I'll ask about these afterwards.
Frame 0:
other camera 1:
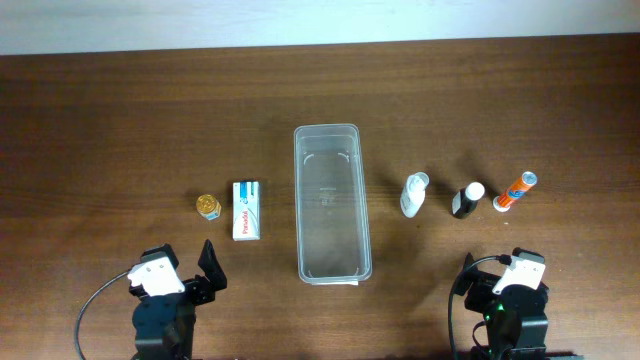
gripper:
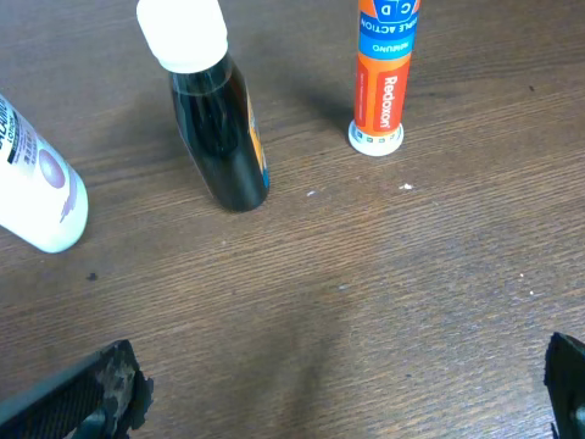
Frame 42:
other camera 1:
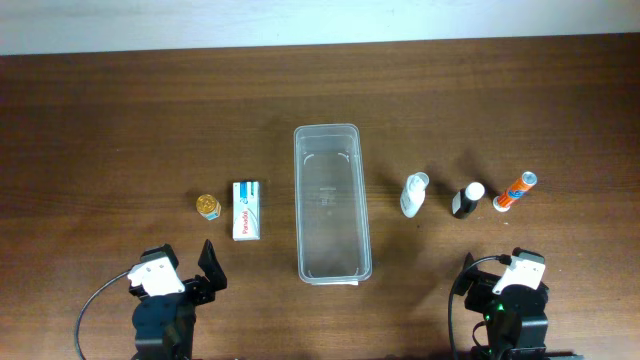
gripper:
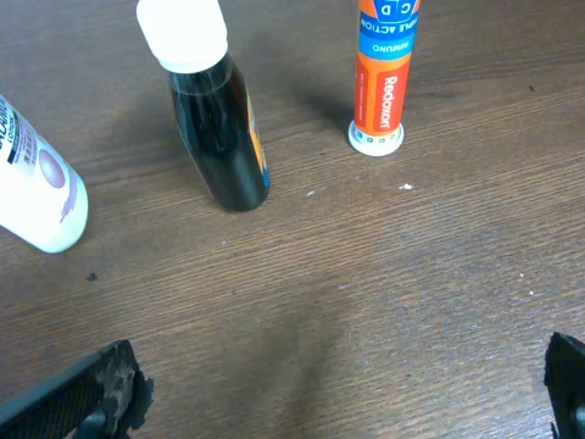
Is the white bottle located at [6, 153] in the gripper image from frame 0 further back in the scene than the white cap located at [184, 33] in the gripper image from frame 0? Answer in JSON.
{"result": true}
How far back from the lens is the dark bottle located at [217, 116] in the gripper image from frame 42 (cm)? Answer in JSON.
{"result_cm": 17.0}
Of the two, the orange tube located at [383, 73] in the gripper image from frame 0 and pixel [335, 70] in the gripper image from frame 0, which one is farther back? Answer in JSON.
{"result": "pixel [335, 70] in the gripper image from frame 0"}
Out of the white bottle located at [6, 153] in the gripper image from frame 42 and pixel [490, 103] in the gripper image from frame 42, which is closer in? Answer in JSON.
{"result": "white bottle located at [6, 153] in the gripper image from frame 42"}
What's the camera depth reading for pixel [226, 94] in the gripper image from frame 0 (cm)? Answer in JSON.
{"result_cm": 16.6}
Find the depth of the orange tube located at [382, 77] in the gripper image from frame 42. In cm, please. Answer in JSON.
{"result_cm": 19.8}
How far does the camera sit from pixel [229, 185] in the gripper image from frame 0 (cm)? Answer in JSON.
{"result_cm": 20.8}
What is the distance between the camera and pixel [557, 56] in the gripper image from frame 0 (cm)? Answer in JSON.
{"result_cm": 27.1}
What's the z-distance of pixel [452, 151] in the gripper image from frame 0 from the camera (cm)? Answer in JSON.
{"result_cm": 23.8}
